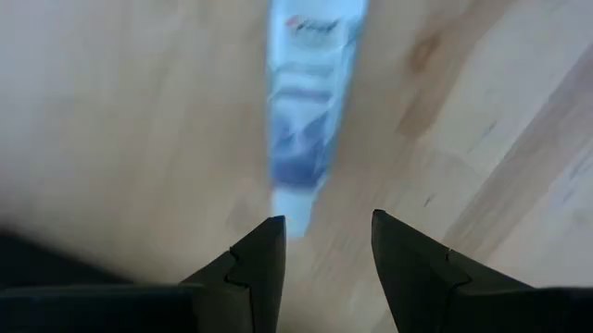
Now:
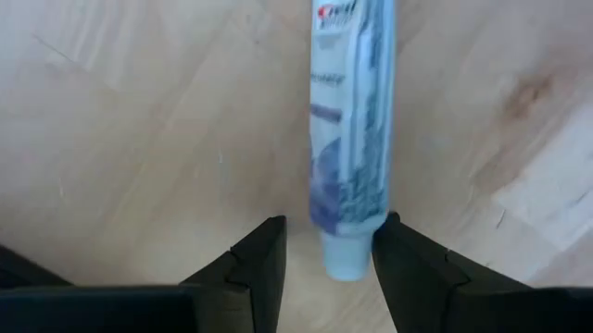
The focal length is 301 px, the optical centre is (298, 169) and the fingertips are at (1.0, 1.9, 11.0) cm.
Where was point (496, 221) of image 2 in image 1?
[425, 160]
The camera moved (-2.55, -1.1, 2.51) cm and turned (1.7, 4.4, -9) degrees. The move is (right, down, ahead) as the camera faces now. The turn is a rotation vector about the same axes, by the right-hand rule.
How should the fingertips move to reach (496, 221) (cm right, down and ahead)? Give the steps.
Same point in image 1: (425, 160)
Lens distortion: small
Without the rotation = (425, 160) rotated by (-1.7, -4.4, 9) degrees = (398, 187)
Shift in x = 398 - 496 = -98 px
Pixels from centre = 398 - 298 = 100 px
Depth = (focal length * move right - pixels from centre * move ahead) / shift = (301 * (-2.55) - 100 * 2.51) / (-98) = (-767.55 - 251) / (-98) = -1018.55 / (-98) = 10.4 cm
Right of the camera = (x - centre x) * depth / focal length = (496 - 298) * 10.4 / 301 = 6.8 cm
Down from the camera = (y - centre y) * depth / focal length = (221 - 169) * 10.4 / 301 = 1.8 cm
Offset = (right, down, depth) - fingertips = (6.8, 1.8, 10.4) - (1.0, 1.9, 11.0) = (5.8, -0.1, -0.6) cm
Would closing now pinch that exact spot? no
